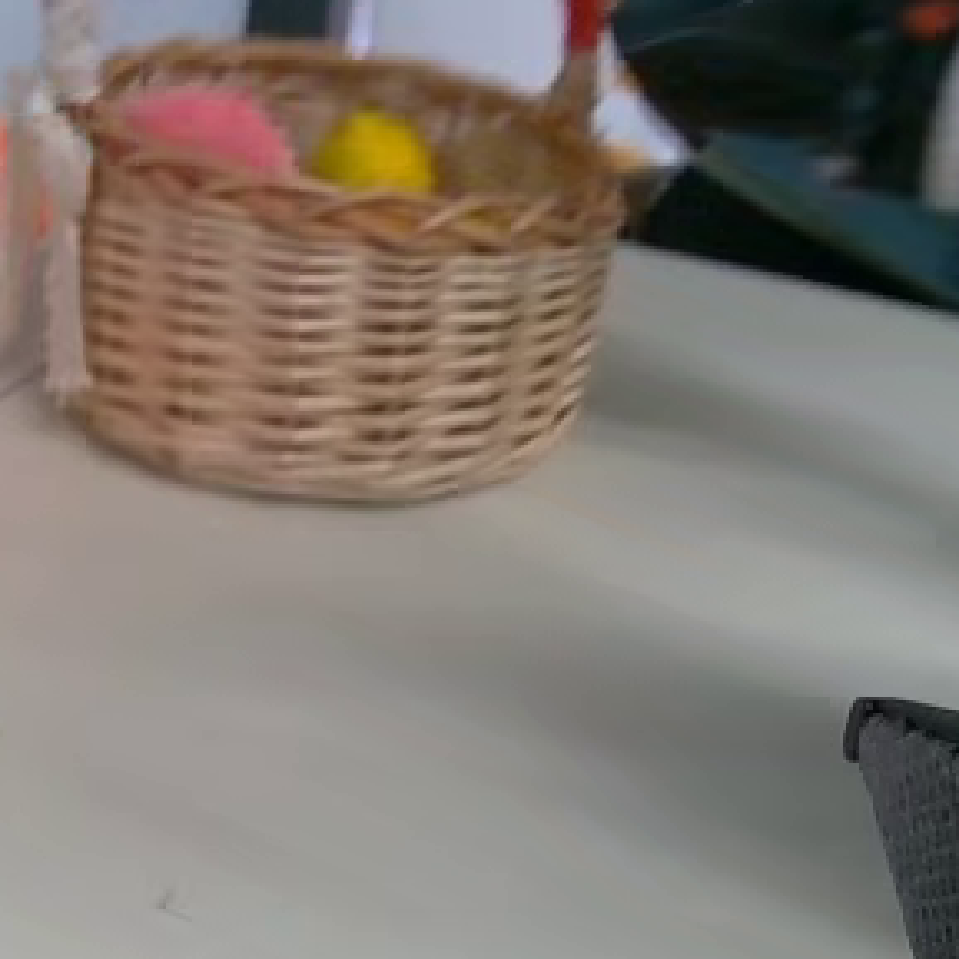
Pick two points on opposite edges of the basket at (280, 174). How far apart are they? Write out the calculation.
Real size: about 20.7 cm
Endpoints: (8, 174), (612, 174)
Size in pixels = 612 - 8 = 604 px
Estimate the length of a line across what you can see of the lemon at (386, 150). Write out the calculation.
Real size: about 4.6 cm
Endpoints: (324, 145), (433, 155)
Size in pixels = sqrt((433 - 324)^2 + (155 - 145)^2) = 109 px
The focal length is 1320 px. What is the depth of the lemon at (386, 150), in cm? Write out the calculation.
Depth = focal length * real size / size in pixels = 1320 * 4.6 / 109 = 55.7 cm
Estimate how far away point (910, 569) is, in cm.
43.4
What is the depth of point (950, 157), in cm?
35.3
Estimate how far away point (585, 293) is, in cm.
43.3
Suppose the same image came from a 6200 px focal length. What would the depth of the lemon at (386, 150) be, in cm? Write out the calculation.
Depth = focal length * real size / size in pixels = 6200 * 4.6 / 109 = 261.7 cm
